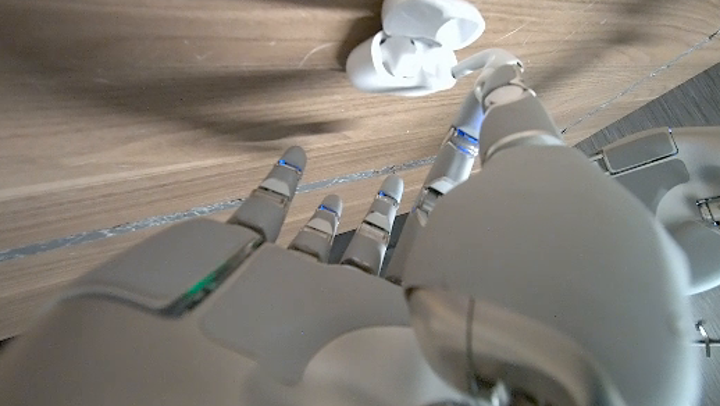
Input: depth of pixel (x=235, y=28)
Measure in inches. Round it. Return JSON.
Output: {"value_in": 5}
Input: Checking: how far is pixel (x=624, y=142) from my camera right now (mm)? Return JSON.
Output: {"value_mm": 242}
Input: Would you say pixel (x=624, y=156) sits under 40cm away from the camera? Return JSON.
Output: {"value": true}
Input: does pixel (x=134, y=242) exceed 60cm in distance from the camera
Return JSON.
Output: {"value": false}
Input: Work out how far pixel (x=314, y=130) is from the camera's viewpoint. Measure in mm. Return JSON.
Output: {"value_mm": 206}
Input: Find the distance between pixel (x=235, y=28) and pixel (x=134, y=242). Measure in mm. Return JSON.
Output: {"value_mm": 220}
